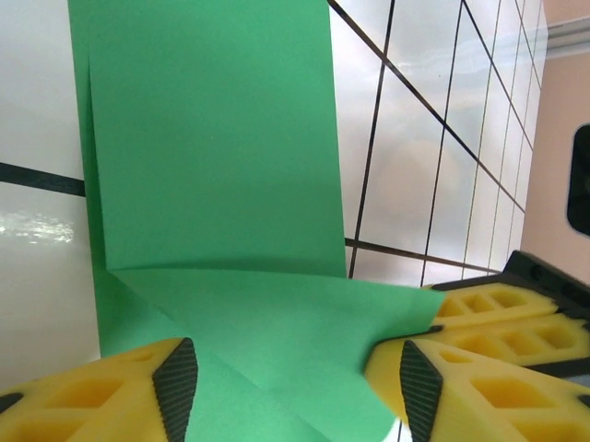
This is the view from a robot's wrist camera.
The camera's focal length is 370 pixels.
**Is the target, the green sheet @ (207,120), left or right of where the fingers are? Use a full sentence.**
To reach the green sheet @ (207,120), the hand has to go left.

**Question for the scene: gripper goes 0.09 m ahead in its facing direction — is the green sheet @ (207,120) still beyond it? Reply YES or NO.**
NO

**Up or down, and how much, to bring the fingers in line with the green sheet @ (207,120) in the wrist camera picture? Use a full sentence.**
To bring the jaws onto the green sheet @ (207,120) vertically in the wrist view, the gripper should travel 0.05 m up.

